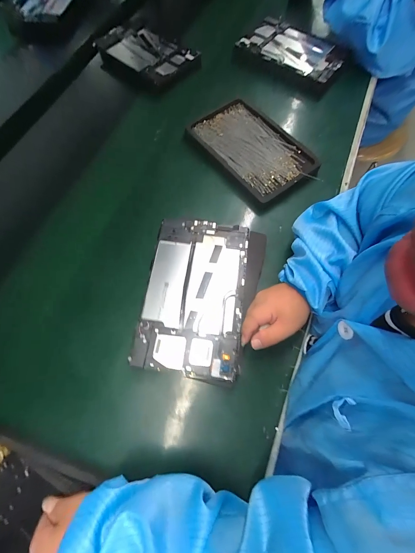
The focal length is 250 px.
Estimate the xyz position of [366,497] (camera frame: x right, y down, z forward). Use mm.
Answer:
(97, 135, 153)

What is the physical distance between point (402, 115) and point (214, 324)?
0.92 m

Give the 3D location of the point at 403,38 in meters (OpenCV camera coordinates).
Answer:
(0.415, -0.503, 0.531)

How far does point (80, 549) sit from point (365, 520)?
22.2cm

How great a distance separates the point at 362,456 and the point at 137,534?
198mm

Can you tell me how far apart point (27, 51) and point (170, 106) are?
0.68m

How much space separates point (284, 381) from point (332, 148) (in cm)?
46.7

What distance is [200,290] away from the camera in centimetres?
38.5

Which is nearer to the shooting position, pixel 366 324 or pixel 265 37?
pixel 366 324

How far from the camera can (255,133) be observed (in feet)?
1.65

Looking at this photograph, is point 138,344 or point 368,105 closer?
point 138,344

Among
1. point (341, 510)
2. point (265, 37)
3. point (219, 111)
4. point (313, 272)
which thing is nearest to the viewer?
point (341, 510)

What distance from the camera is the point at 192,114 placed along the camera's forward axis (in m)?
0.66

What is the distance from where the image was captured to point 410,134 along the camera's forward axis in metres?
0.89

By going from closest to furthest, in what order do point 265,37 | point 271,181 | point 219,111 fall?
1. point 271,181
2. point 219,111
3. point 265,37

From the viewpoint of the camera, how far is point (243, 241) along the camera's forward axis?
0.41 m

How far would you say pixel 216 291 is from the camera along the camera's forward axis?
0.39 metres

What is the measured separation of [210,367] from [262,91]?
655mm

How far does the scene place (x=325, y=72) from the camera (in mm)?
565

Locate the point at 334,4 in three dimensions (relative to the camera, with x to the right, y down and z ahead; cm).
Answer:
(29.0, -62.1, 57.3)

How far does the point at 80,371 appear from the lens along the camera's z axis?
487mm

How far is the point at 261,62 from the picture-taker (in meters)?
0.60

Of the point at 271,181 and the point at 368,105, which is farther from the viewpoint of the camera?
the point at 368,105
